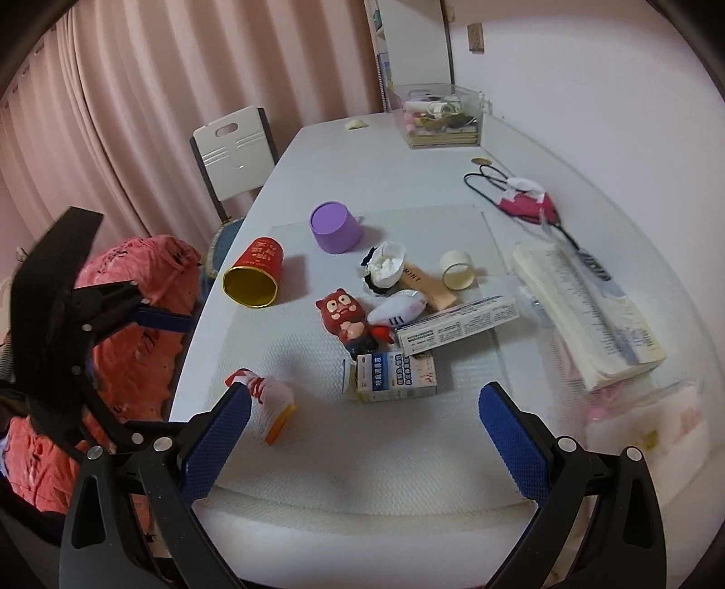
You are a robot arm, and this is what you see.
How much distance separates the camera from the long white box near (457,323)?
I'd estimate 227 millimetres.
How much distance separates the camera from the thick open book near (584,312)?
I'd estimate 213 millimetres.
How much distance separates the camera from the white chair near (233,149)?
I'd estimate 987 millimetres.
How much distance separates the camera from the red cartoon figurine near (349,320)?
I'd estimate 269 millimetres.
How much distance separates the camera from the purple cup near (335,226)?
I'd estimate 348 millimetres.
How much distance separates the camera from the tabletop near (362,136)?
I'd estimate 770 millimetres.
